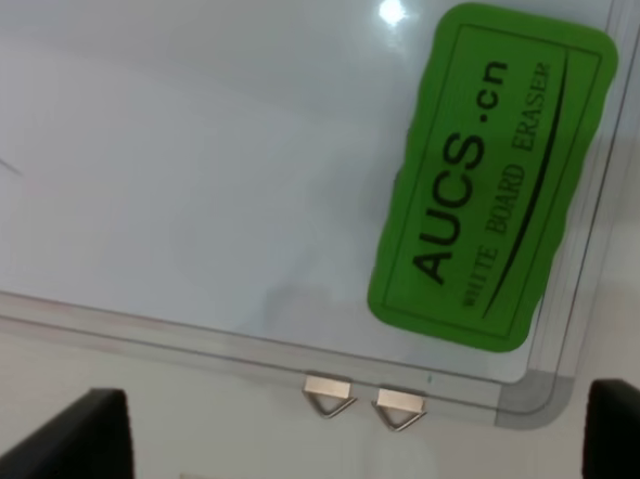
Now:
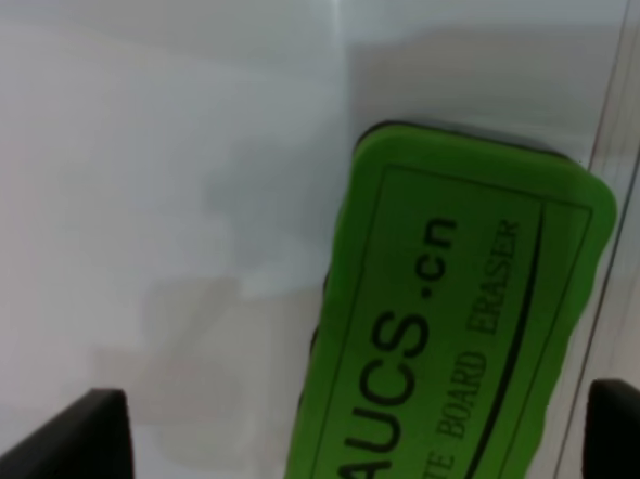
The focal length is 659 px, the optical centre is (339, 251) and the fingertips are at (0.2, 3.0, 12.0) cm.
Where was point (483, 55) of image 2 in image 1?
out of view
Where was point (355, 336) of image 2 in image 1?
[431, 153]
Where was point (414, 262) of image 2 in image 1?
[476, 95]
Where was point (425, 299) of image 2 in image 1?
[483, 123]
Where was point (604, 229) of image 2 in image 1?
[609, 70]
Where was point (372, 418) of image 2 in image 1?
[440, 218]
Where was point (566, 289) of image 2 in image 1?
[583, 116]
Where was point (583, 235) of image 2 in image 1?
[595, 74]
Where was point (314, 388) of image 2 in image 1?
[399, 194]
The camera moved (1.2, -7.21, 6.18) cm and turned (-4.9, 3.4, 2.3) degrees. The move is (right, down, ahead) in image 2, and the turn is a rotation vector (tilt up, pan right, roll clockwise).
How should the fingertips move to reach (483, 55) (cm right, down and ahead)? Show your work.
In image 1: out of view, so can't triangulate
Depth by eye ≈ 15.5 cm
Right of the camera = (x - centre x) · depth / focal length = (483 - 339) · 15.5 / 659 = 3.4 cm
Down from the camera = (y - centre y) · depth / focal length = (55 - 251) · 15.5 / 659 = -4.6 cm
From the fingertips = (right, down, depth) - fingertips = (3.4, -4.6, 15.5) - (0.2, 3.0, 12.0) = (3.2, -7.6, 3.5) cm
Is that point where the fingertips would close? no
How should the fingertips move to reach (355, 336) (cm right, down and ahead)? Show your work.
In image 1: (431, 153)
Lens distortion: small
Corrected for the turn = (431, 153) rotated by (4.9, -3.4, -2.3) degrees = (387, 92)
Parallax in y = 92 - 336 = -244 px
Pixels from centre = 92 - 251 = -159 px
Depth = (focal length · move down - pixels from centre · move ahead) / parallax = (659 · (-7.21) - (-159) · 6.18) / (-244) = (-4751.39 - (-982.62)) / (-244) = -3768.77 / (-244) = 15.4 cm
Right of the camera = (x - centre x) · depth / focal length = (355 - 339) · 15.4 / 659 = 0.4 cm
Down from the camera = (y - centre y) · depth / focal length = (336 - 251) · 15.4 / 659 = 2.0 cm
From the fingertips = (right, down, depth) - fingertips = (0.4, 2.0, 15.4) - (0.2, 3.0, 12.0) = (0.2, -1.0, 3.4) cm
Is that point where the fingertips would close? no
